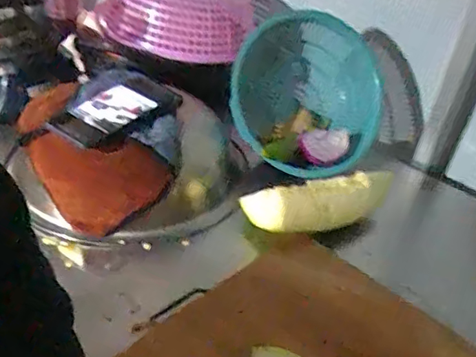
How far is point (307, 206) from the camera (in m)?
0.720
